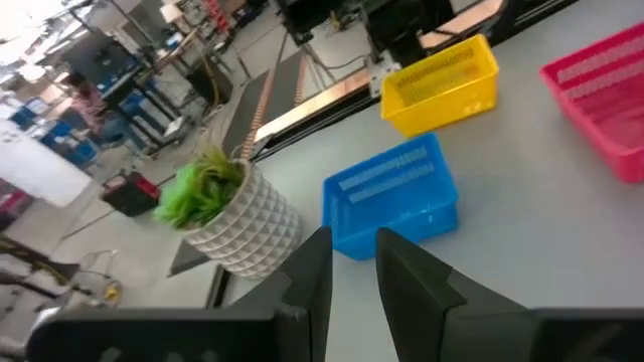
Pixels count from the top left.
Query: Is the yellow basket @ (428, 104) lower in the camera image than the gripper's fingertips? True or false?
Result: false
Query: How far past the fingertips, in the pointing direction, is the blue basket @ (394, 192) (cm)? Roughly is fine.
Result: about 30 centimeters
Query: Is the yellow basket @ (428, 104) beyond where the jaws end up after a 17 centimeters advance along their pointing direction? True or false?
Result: true
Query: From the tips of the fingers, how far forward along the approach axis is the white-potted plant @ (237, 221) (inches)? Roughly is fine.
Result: about 10 inches
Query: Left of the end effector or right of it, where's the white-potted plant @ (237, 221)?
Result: left
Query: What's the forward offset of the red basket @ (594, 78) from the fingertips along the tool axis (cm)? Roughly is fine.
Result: about 27 centimeters
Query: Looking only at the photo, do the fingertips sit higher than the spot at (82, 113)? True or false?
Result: false
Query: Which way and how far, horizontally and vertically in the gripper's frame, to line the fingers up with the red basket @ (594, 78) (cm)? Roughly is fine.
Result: right by 28 centimeters; up by 4 centimeters
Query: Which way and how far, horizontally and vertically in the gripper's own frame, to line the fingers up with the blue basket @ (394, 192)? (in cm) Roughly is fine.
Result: right by 8 centimeters; down by 10 centimeters
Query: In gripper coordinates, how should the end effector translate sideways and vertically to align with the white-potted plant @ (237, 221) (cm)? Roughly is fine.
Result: left by 12 centimeters; down by 12 centimeters
